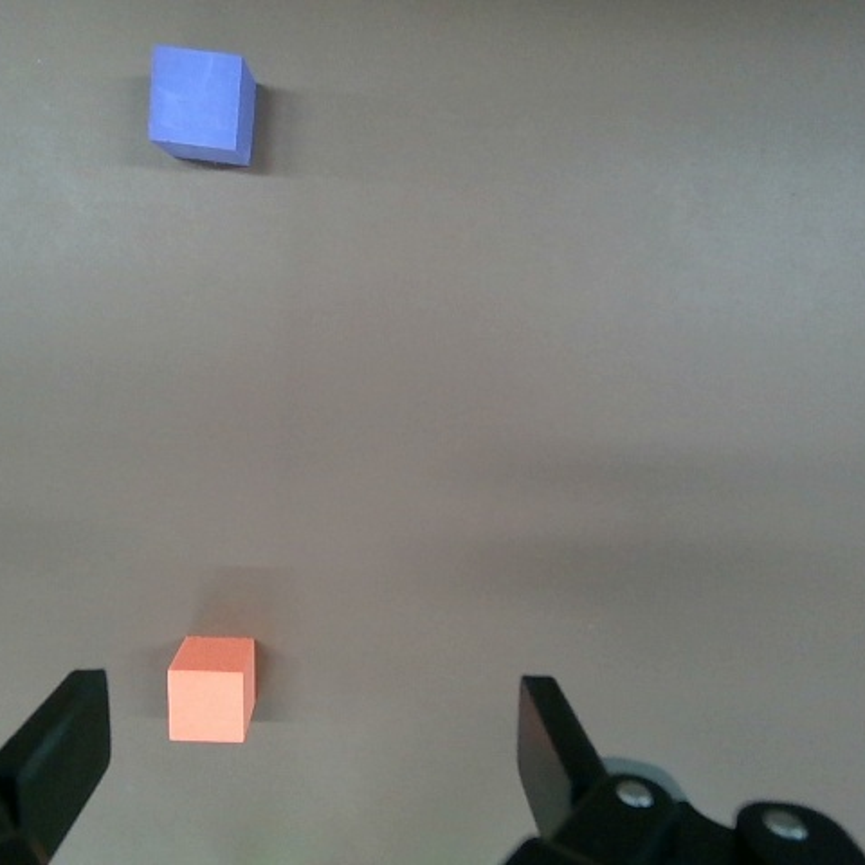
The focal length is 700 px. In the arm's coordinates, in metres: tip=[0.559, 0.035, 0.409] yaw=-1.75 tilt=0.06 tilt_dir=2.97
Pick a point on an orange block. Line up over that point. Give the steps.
Orange block: pixel (213, 691)
Where the gripper would land: (347, 420)
Gap right in the image: about -0.111 m
Gap up in the image: about -0.209 m
Image right, in the arm's axes = (cos(yaw), sin(yaw)) = (cos(-1.75), sin(-1.75)) = (-0.178, -0.984)
Image up, in the arm's axes = (-sin(yaw), cos(yaw)) = (0.984, -0.178)
Move = gap right * image right + gap up * image up = -0.111 * (-0.178, -0.984) + (-0.209) * (0.984, -0.178) = (-0.186, 0.146) m
New position = tip + move = (0.559, 0.035) + (-0.186, 0.146) = (0.373, 0.181) m
Length of the move = sqrt((-0.186)^2 + 0.146^2) = 0.236 m
Lined up before moving (within 0.02 m)? 0.236 >= 0.02, so no
